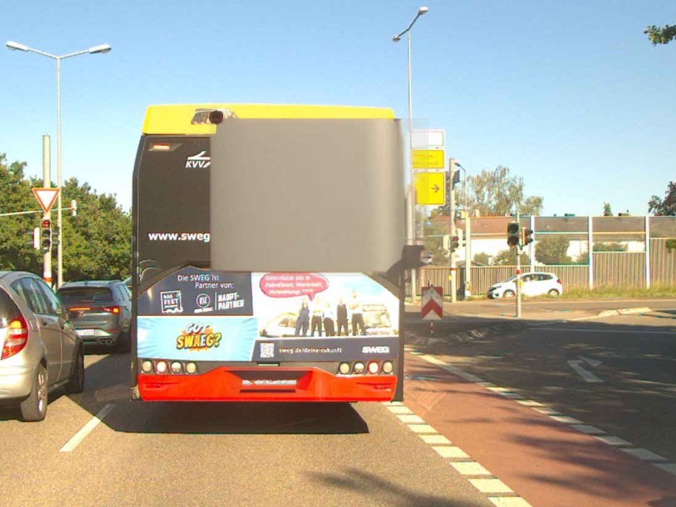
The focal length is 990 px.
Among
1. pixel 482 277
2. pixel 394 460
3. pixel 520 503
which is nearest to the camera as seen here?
pixel 520 503

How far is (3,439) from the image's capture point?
9.35 meters

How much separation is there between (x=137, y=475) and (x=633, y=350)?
605 inches

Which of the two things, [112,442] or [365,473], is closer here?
[365,473]

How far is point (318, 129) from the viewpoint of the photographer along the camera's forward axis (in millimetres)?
9109

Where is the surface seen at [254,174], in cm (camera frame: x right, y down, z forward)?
(-75, -68, 888)

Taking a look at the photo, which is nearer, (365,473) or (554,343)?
(365,473)

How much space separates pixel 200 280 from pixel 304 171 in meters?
1.33

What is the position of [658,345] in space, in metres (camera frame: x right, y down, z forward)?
(7.07, 1.94, 22.39)

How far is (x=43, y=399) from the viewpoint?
413 inches

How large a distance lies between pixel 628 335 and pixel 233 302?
1831 cm

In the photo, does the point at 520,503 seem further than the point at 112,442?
No

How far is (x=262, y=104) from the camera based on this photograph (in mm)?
9128

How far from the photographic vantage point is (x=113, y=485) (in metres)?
7.03

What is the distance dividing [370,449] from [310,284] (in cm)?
151

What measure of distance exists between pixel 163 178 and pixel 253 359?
1.77 metres

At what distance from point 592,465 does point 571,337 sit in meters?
16.9

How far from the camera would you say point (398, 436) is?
9.65 m

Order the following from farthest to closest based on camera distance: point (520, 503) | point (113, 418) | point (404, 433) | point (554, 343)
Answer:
point (554, 343)
point (113, 418)
point (404, 433)
point (520, 503)

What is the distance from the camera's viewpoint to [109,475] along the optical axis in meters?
7.51

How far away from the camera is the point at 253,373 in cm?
904

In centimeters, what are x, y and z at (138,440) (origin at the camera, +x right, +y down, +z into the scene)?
(-187, 167, 917)

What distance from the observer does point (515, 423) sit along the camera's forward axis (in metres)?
10.7
